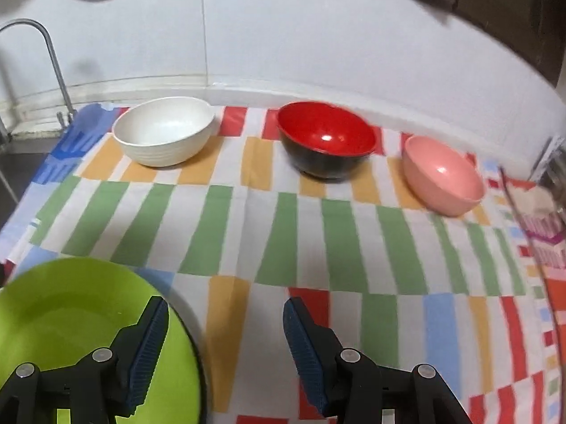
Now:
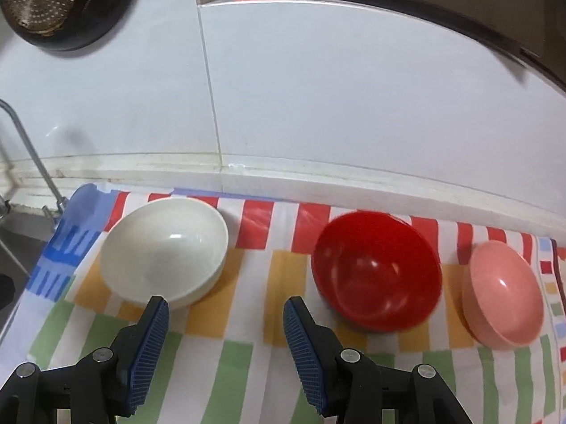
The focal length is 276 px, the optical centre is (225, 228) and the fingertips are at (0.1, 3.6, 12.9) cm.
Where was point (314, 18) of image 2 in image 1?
out of view
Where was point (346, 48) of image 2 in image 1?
[306, 0]
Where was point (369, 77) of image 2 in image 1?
[323, 19]
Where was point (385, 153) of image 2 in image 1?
[336, 74]
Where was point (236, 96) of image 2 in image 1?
[223, 31]
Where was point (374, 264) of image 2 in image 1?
[326, 136]
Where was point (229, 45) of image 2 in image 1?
out of view
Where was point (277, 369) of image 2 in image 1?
[253, 204]
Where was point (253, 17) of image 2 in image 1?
out of view
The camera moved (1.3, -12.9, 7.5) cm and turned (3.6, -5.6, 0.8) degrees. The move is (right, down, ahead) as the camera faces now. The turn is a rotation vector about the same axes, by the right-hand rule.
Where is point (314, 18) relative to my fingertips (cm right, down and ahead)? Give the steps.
Match in image 1: out of view, so can't triangulate
Depth by eye ≈ 18.7 cm
Right of the camera ≈ 8.1 cm
Down from the camera ≈ -19.2 cm
From the fingertips = (right, down, depth) − fingertips = (8.1, -19.2, 18.7) − (0.1, 3.6, 12.9) = (8.0, -22.8, 5.8) cm
Is that point where the fingertips would close? no
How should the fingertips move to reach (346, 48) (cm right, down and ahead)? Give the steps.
Match in image 1: (306, 0)
Lens distortion: too large to triangulate
Depth by eye ≈ 20.0 cm
Right of the camera ≈ 11.4 cm
Down from the camera ≈ -17.0 cm
From the fingertips = (right, down, depth) − fingertips = (11.4, -17.0, 20.0) − (0.1, 3.6, 12.9) = (11.3, -20.6, 7.1) cm
Is that point where the fingertips would close? no
